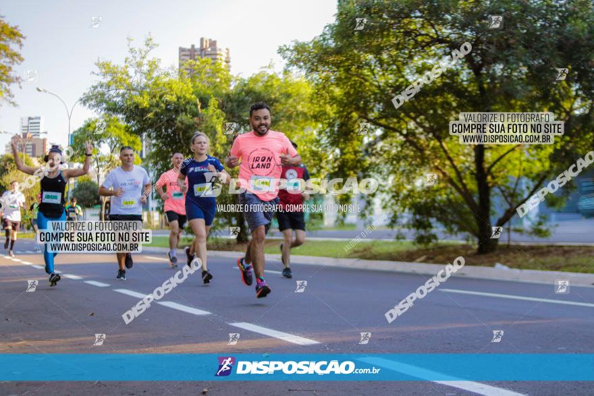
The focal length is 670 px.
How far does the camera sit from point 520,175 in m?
14.4

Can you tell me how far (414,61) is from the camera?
1444 centimetres

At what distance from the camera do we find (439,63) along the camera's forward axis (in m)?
14.1

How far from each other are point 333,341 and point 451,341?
95 centimetres

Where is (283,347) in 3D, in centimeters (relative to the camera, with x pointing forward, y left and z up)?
(509, 10, -113)

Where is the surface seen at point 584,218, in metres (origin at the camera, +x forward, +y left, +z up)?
(16.23, -6.93, -0.50)

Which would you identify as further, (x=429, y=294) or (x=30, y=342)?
(x=429, y=294)

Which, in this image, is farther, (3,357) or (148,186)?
(148,186)

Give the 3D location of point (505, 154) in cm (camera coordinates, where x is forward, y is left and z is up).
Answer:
(1398, -432, 90)

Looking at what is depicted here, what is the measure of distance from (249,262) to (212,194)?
63.8 inches

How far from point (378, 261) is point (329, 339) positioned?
9646mm

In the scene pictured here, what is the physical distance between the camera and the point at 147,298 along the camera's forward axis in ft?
26.6

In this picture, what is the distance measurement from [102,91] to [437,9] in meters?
15.2

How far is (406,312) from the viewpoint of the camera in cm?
698

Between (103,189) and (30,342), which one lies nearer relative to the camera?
(30,342)

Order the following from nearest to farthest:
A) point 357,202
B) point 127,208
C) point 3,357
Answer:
point 3,357
point 127,208
point 357,202

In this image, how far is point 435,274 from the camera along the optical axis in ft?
41.9

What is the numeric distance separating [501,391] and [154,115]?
812 inches

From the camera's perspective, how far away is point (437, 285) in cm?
1014

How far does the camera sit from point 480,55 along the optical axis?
44.3 ft

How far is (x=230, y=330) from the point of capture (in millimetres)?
5875

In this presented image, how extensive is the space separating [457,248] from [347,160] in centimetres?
327

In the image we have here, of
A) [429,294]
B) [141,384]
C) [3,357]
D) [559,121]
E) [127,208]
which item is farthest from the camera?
[559,121]
